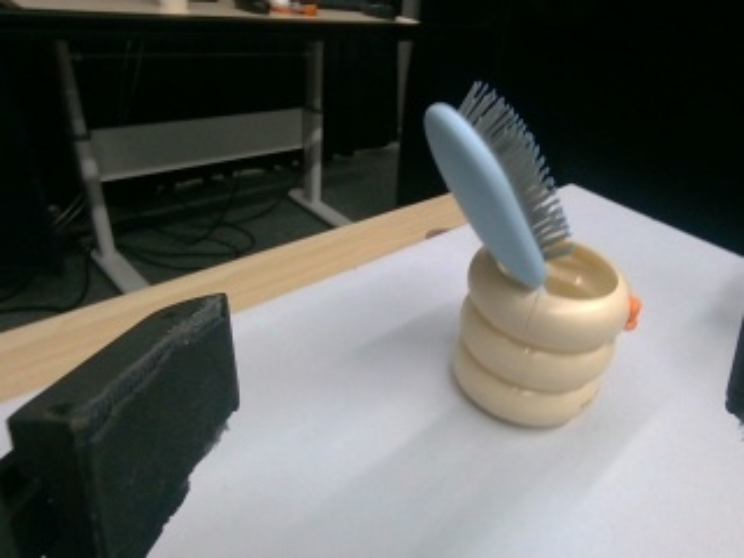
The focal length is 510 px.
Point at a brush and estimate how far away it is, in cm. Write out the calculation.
Location: (489, 161)
Opposite edges: (462, 207), (546, 165)
Size in pixels = √((546 − 462)² + (207 − 165)²) = 94 px
Real size ≈ 4.4 cm
Distance from the camera = focal length × real size / size in pixels = 510 × 4.4 / 94 = 23.9 cm
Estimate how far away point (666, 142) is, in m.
1.321
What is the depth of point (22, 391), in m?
0.313
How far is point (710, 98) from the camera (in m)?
1.218
